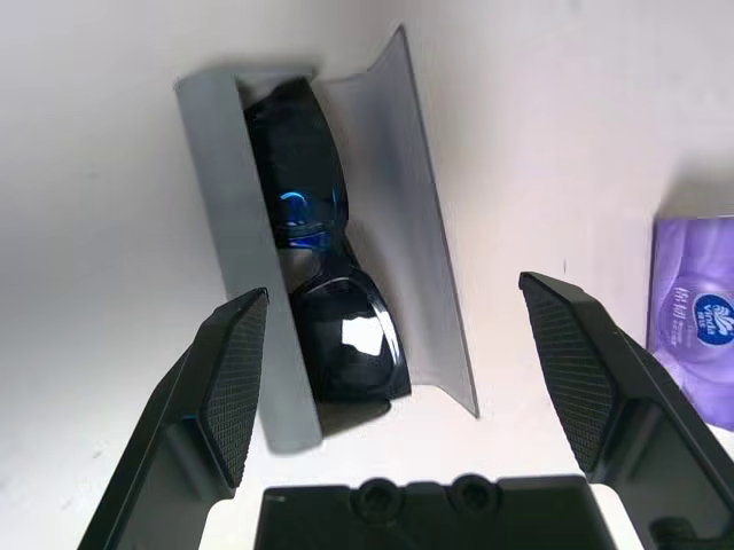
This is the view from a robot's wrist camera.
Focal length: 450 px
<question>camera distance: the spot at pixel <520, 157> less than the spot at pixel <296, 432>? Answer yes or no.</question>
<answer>no</answer>
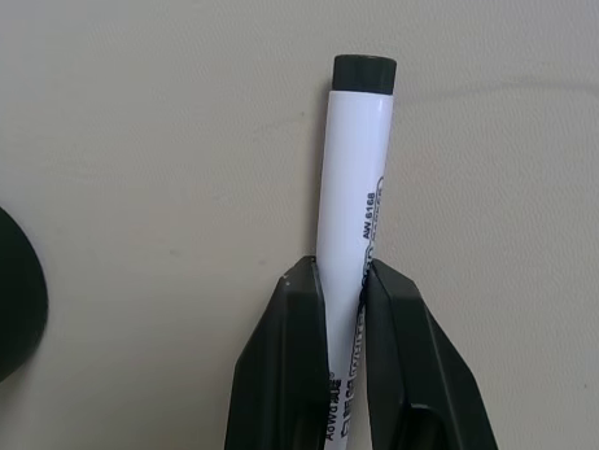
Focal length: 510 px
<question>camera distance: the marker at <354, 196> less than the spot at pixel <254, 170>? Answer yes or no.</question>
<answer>yes</answer>
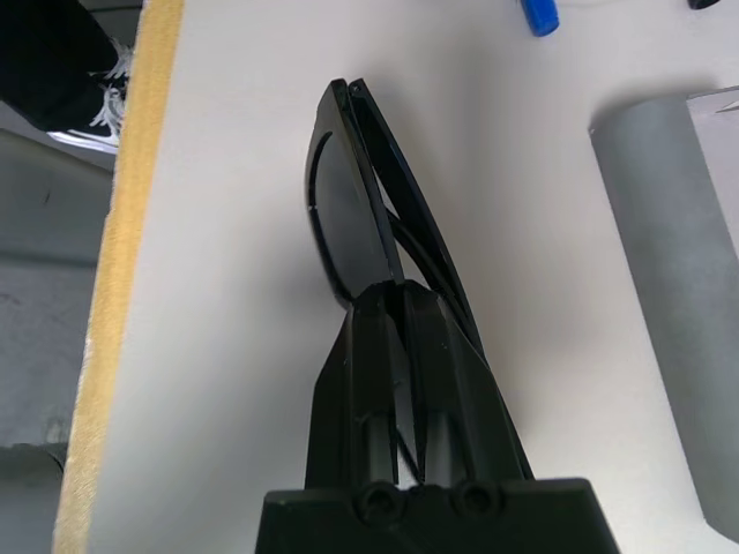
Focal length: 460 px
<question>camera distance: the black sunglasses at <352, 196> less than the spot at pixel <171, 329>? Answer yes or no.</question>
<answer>yes</answer>
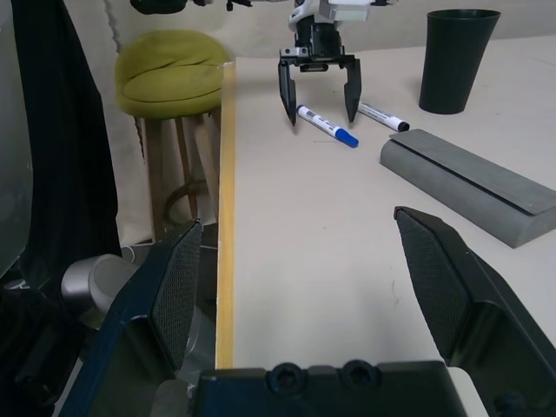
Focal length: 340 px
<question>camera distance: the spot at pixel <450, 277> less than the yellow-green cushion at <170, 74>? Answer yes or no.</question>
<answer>yes</answer>
